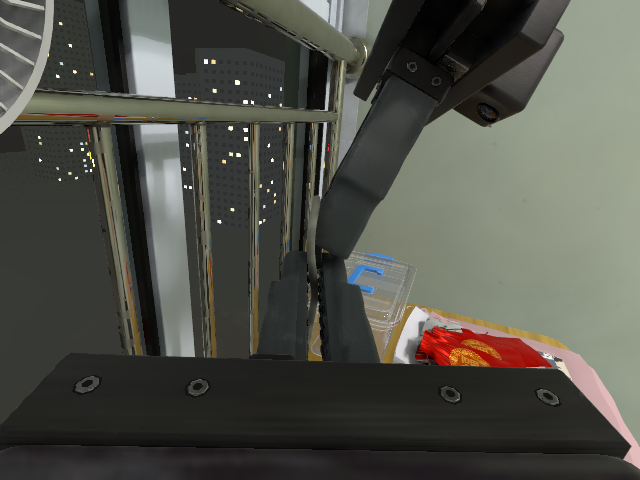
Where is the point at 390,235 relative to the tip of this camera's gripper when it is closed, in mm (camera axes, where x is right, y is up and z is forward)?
(218, 28, 863)

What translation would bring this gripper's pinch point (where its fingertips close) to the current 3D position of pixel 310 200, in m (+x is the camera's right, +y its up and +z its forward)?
(-0.019, 0.107, 0.625)

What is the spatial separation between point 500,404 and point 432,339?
0.69 m

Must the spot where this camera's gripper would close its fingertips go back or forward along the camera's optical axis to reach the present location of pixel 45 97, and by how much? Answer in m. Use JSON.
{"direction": "forward", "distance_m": 0.072}

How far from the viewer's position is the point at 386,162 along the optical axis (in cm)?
13.4

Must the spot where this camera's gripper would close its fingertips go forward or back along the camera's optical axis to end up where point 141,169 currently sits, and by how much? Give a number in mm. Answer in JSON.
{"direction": "forward", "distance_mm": 261}

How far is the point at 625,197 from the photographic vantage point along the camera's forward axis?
31.41 inches

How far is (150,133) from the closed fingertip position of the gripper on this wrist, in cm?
35.8

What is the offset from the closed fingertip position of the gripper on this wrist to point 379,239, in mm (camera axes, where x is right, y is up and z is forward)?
(187, 16, 879)

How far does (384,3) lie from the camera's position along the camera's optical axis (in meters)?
0.84

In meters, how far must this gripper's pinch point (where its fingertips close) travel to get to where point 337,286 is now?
0.04

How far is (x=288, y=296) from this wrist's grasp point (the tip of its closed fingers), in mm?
44

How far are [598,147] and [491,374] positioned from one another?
0.97 meters

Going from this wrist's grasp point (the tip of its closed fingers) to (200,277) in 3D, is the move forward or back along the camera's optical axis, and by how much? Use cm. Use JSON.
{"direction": "forward", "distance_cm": 29.8}

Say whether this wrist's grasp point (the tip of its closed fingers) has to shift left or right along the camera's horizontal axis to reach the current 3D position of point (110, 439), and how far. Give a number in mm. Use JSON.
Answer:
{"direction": "left", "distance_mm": 31}

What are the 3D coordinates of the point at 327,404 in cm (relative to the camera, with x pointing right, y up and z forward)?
(0.1, -3.1, 6.4)

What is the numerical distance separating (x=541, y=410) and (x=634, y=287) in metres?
1.08

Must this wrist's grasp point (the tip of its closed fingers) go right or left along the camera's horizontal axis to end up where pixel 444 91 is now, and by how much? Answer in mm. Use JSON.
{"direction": "right", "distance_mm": 52}

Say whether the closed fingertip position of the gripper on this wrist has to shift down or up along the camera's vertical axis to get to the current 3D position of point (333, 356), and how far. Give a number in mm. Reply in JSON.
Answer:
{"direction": "down", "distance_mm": 18}

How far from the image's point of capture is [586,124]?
780 mm
